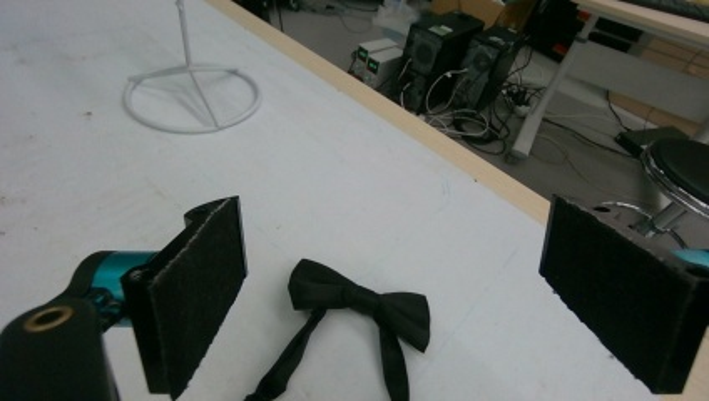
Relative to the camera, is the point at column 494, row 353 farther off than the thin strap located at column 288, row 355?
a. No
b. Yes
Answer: b
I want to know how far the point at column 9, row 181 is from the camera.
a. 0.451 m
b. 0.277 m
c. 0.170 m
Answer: b
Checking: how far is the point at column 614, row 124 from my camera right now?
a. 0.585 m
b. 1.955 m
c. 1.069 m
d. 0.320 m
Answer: b
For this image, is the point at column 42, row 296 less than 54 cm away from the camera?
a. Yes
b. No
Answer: a
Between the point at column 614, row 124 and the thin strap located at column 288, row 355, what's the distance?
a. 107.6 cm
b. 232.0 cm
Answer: b
